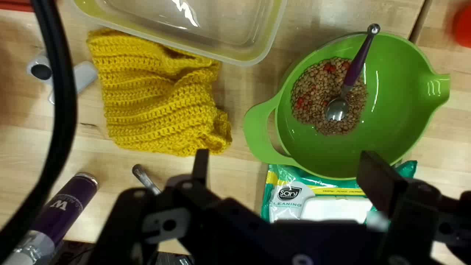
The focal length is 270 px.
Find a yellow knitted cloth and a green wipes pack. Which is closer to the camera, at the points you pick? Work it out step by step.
Yellow knitted cloth: pixel (158, 99), depth ≈ 34.3 cm
Green wipes pack: pixel (319, 204), depth ≈ 43.1 cm
Compare the depths: 34.3 < 43.1
Closer: yellow knitted cloth
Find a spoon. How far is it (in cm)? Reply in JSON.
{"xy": [356, 68], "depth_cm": 31.5}
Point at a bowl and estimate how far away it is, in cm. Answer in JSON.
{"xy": [399, 95], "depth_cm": 35.8}
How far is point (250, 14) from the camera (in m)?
0.358
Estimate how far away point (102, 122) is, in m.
0.421
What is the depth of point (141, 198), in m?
0.104
